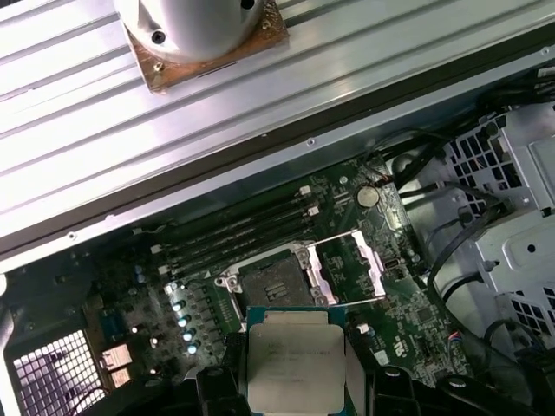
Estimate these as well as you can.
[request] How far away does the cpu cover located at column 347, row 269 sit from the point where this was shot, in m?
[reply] approximately 0.327 meters
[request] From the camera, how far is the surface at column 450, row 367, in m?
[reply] approximately 0.319 meters
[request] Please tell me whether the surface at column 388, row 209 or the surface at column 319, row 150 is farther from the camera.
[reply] the surface at column 388, row 209
